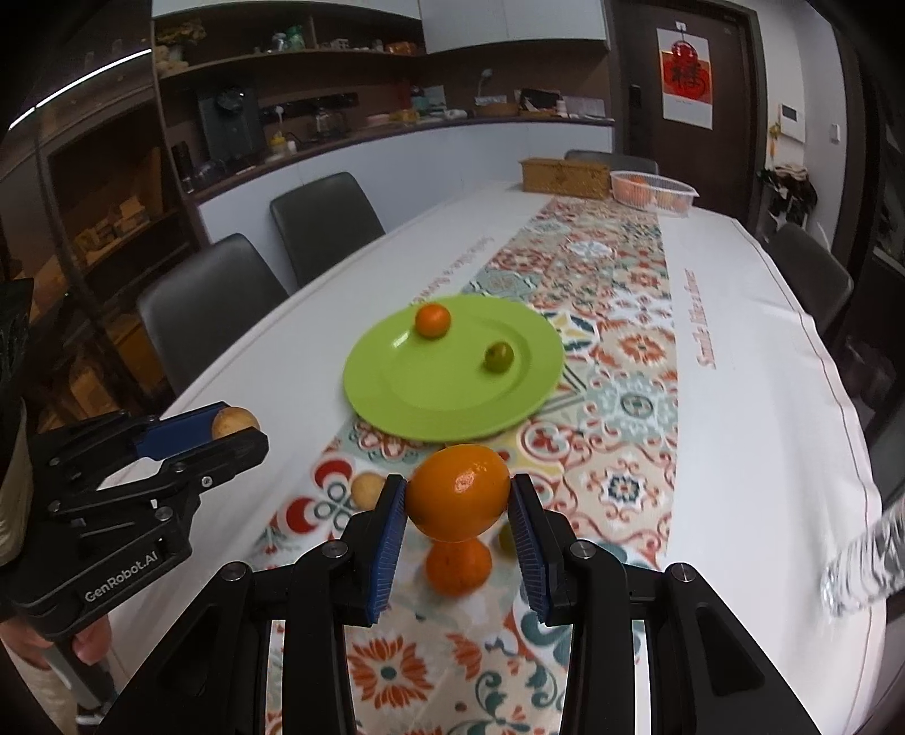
1. If this photo were flipped top-to-bottom, would the tan round fruit located at column 231, row 419 appear to the right or left of the orange located at column 457, row 493? Return JSON.
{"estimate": "left"}
2. If this photo were rotated 90 degrees clockwise, would the white basket located at column 649, row 192 end up nearer the bottom or top? Return JSON.
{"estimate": "bottom"}
3. After turning this image 90 degrees to the right, is the tan round fruit located at column 231, row 419 in the top or bottom half? Return JSON.
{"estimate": "top"}
